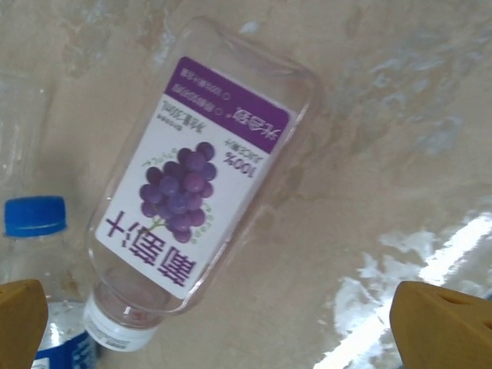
### Could you work out how the blue-capped bottle at x=40, y=255 must move to reach the blue label at x=68, y=364, in terms of the camera's left/right, up/down and forward/back? (in centimeters)
Right 2.3 cm; down 5.1 cm; back 1.8 cm.

### From the camera's view, does the blue cap at x=36, y=215 sit to the right or to the left of the purple label at x=248, y=116?
Left.

### Left or right: which way does the grape-label bottle at x=230, y=107 travel to reach the blue-capped bottle at x=40, y=255 in this shot?
Left.

